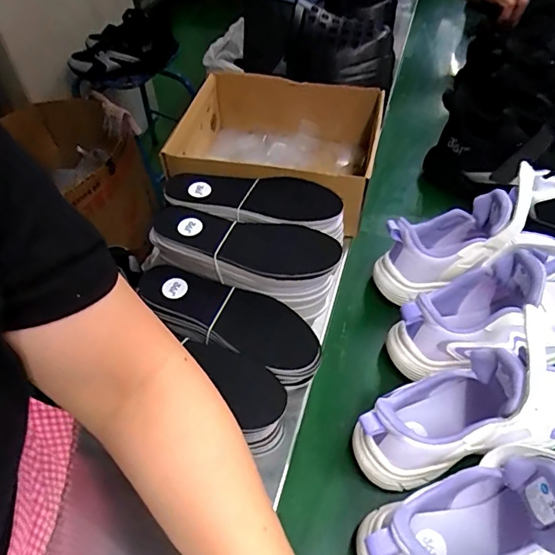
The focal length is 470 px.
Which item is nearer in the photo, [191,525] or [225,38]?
[191,525]

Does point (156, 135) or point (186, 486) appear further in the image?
point (156, 135)

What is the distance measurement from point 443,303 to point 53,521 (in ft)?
1.444

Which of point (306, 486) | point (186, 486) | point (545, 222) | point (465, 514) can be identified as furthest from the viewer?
point (545, 222)

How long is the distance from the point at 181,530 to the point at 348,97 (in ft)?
2.013

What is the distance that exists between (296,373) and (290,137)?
425 mm

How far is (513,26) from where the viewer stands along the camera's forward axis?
2.718 ft

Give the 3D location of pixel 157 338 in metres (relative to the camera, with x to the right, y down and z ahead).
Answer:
(-0.074, 0.038, 0.293)

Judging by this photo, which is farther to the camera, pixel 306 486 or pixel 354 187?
pixel 354 187

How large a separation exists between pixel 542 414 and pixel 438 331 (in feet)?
0.376

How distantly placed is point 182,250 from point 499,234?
0.344 m

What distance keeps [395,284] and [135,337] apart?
369mm

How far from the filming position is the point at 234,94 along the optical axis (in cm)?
74.4

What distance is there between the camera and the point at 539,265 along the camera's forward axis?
45.1cm

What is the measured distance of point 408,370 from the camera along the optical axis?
51.4cm

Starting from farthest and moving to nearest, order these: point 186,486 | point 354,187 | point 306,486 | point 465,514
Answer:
point 354,187
point 306,486
point 465,514
point 186,486

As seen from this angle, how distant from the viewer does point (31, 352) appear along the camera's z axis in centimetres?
24.2

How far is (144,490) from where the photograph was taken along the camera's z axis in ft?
0.948

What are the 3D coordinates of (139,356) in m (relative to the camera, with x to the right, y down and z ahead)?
(-0.081, 0.046, 0.277)

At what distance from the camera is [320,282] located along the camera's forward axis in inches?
19.55

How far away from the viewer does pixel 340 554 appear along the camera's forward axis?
0.413 metres

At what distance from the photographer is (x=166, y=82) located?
5.646ft

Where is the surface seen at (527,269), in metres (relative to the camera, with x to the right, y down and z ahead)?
(0.245, -0.008, 0.464)
